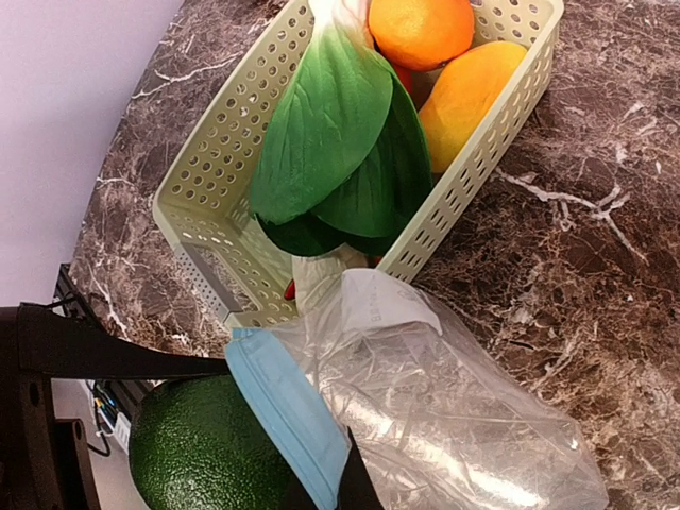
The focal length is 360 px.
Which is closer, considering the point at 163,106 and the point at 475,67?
the point at 475,67

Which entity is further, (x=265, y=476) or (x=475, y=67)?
(x=475, y=67)

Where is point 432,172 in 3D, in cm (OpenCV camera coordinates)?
(6.3, -5.1, 21.4)

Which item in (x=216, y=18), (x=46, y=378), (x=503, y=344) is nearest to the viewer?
(x=46, y=378)

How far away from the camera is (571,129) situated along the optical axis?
213 mm

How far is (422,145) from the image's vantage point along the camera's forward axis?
191 millimetres

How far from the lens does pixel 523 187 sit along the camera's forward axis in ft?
0.744

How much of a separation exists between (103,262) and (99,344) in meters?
0.487

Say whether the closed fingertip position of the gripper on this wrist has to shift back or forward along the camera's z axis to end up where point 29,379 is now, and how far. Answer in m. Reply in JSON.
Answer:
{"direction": "back", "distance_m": 0.017}

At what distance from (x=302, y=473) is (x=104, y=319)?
51.9 centimetres

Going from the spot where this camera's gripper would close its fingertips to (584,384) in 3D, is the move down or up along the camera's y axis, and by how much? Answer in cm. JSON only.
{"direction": "down", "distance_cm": 3.1}

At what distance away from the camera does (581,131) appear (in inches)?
8.22

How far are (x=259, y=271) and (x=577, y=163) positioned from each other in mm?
264

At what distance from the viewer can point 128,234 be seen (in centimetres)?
46.1

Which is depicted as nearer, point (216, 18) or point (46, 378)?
point (46, 378)

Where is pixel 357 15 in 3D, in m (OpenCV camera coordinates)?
(0.019, -0.170, 0.219)

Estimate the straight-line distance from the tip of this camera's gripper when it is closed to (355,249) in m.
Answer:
0.149

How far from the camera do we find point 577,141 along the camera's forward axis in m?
0.210

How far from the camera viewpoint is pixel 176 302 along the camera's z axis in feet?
1.249

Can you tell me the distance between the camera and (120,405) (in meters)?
0.416

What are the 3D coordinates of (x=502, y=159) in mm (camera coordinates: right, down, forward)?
(124, -69, 237)

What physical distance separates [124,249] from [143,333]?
132 millimetres

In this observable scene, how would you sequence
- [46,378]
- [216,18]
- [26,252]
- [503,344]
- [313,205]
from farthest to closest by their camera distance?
[26,252]
[216,18]
[503,344]
[313,205]
[46,378]

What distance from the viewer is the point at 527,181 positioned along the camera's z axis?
0.226 meters

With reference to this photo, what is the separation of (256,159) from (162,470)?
0.973 feet

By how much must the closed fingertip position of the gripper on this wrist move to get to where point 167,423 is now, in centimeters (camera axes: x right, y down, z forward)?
(-5.1, 0.0, 0.3)

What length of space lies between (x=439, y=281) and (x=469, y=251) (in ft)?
0.097
